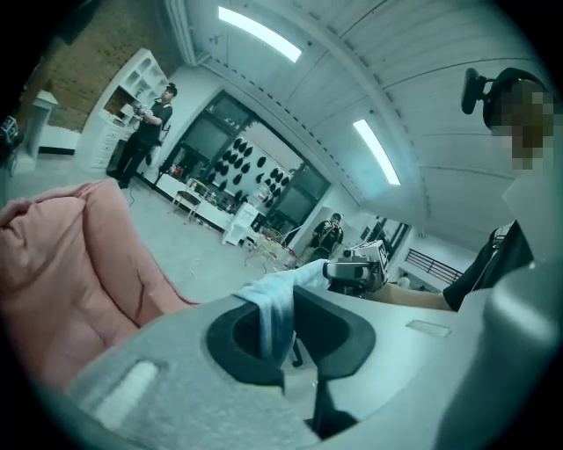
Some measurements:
Q1. Could you tell me how far apart the spot at pixel [278, 227] and the spot at pixel [297, 228] really are? (Unit: m) Reply in plain English.
A1. Estimated: 0.52 m.

Q2. Could you tell me how far apart the spot at pixel [247, 206] and the spot at pixel [193, 141] really are? (Unit: m) Reply in plain English.
A2. Estimated: 1.88 m.

Q3. Could you tell me how far apart the spot at pixel [232, 228] and the spot at pixel [210, 189] really are? (Unit: m) Reply in plain English.
A3. Estimated: 1.10 m.

Q4. Could you estimate how far the spot at pixel [210, 189] is from the camera? (Unit: m) Reply in plain English.
A4. Close to 2.66 m.

Q5. In this picture, how far from the camera is the spot at pixel [193, 141]? (Unit: m) Reply in plain English.
A5. Depth: 2.27 m.

Q6. Please tell me the depth of the spot at pixel [278, 227] as seen from the camera. (Unit: m) Reply in plain English.
A6. 3.29 m or so.

Q7. Find the distance between the spot at pixel [232, 228] and the camera. (Unit: m) Reply in plain English.
A7. 2.39 m from the camera.

Q8. Estimate the distance from the camera to the spot at pixel [297, 228]. (Unit: m) Reply in plain English.
A8. It's about 3.43 m away.

